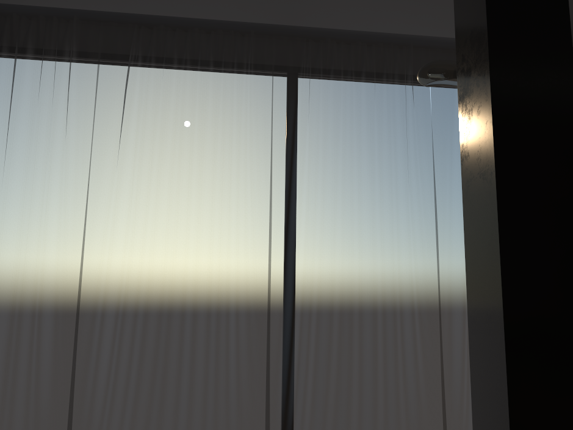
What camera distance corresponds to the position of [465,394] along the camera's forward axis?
3305mm

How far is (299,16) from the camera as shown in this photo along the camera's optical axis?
3062 millimetres

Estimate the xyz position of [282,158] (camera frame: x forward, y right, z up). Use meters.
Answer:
(3.51, -0.02, 0.37)

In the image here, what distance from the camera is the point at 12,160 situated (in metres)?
3.39

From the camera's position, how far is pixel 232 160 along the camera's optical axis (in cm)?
351

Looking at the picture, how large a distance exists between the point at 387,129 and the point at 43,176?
2172 millimetres

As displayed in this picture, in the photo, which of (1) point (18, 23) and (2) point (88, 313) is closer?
(2) point (88, 313)

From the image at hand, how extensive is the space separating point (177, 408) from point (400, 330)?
1.42 m

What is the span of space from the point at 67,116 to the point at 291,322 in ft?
6.08

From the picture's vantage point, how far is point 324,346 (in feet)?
10.8

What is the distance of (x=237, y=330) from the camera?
10.7ft

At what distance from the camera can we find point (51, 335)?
10.7 feet

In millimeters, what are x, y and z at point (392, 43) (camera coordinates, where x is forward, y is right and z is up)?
(3679, 735, 1192)

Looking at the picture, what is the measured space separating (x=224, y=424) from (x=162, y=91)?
2073 mm

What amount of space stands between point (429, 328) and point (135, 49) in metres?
2.61

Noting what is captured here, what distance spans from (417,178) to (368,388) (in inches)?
54.7

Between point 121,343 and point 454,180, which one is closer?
point 121,343

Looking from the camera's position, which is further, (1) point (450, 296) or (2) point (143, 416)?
(1) point (450, 296)

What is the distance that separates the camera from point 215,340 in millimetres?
3275

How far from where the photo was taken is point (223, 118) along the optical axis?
11.6ft

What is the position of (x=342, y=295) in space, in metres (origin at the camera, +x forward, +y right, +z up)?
(3.39, 0.35, -0.51)
